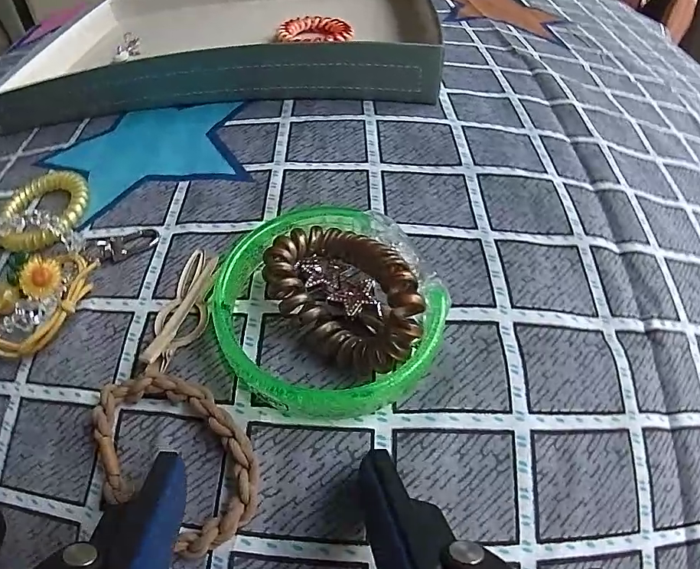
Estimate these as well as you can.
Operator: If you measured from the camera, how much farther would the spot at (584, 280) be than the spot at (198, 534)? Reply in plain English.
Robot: I'd say 61 millimeters.
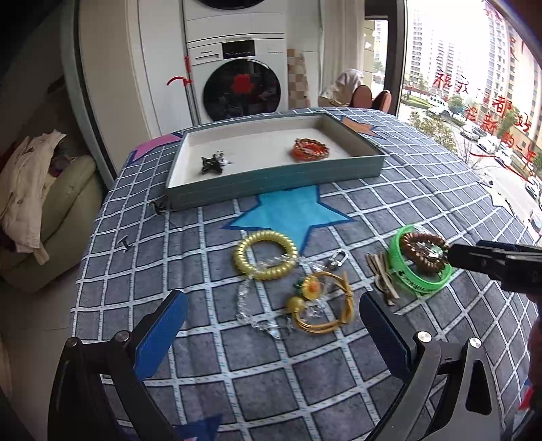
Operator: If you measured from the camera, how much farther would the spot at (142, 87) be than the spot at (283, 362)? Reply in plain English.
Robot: I'd say 590 millimeters.
